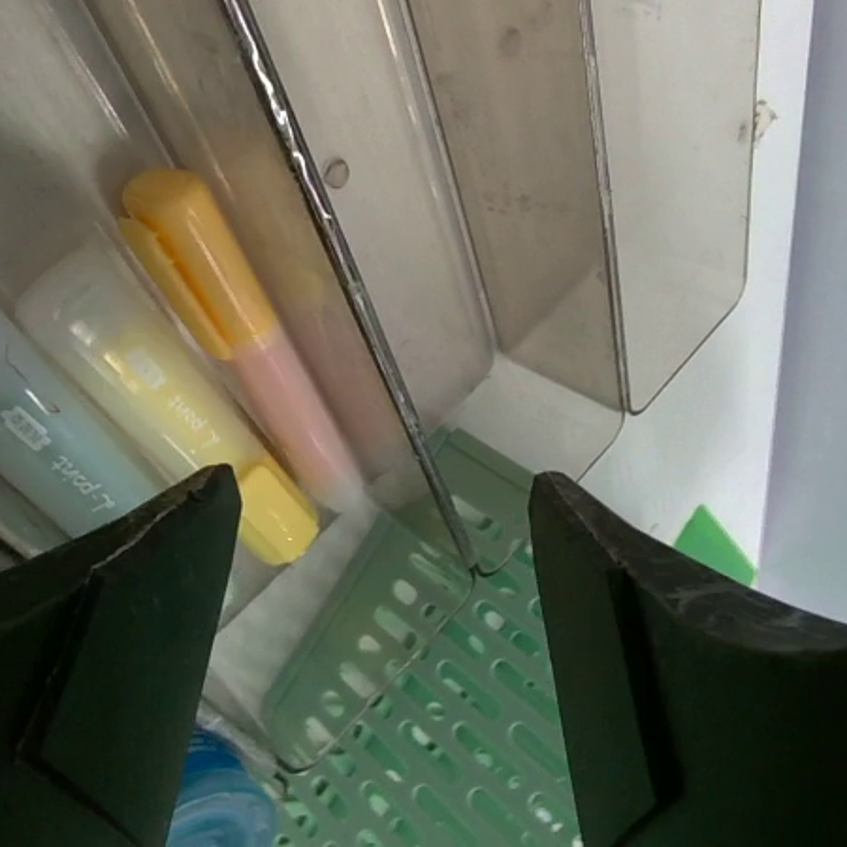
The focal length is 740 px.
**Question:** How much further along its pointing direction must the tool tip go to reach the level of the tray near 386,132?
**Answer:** 11.3 cm ahead.

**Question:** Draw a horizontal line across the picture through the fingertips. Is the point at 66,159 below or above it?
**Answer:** In the picture, the point at 66,159 is above the fingertips.

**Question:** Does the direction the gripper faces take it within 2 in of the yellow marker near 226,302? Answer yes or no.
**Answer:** yes

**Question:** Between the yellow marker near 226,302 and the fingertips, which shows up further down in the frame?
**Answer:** In the frame, the fingertips appear further down.

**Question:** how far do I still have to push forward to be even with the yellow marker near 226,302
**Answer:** Looks like 4.7 cm.

